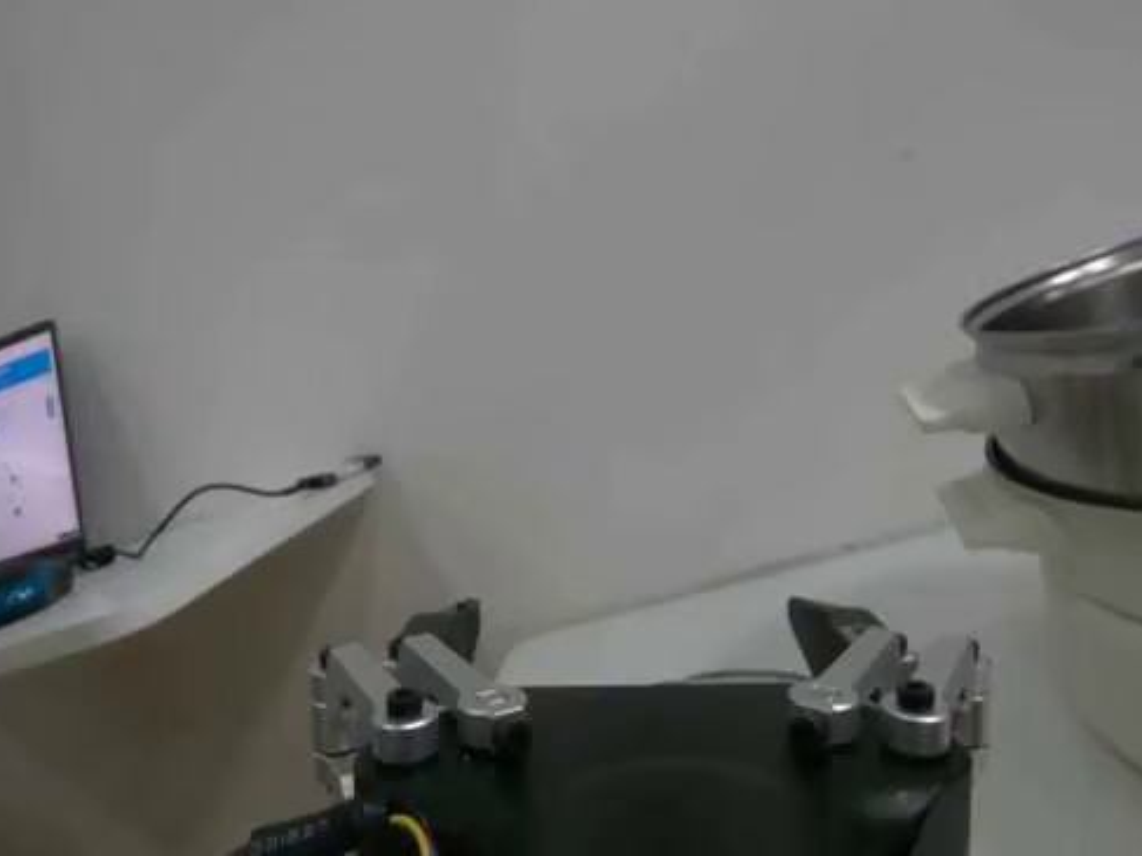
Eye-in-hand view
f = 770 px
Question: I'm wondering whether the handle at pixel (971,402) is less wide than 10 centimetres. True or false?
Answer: true

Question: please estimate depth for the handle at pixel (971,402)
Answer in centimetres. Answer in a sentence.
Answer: The handle at pixel (971,402) sits about 34.0 centimetres away.

